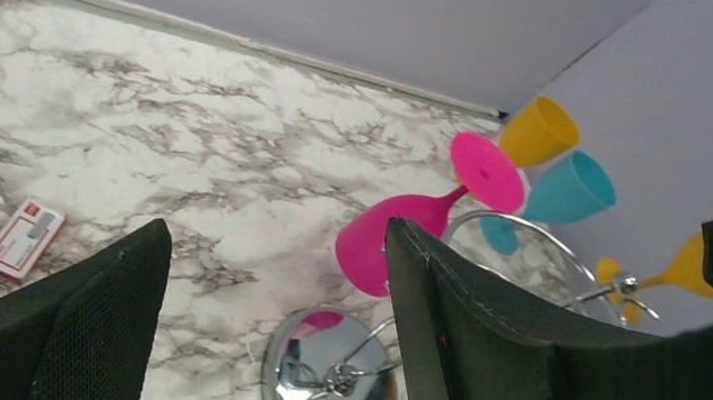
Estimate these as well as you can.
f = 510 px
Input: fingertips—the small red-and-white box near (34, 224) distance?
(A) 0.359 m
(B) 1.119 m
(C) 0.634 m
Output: A
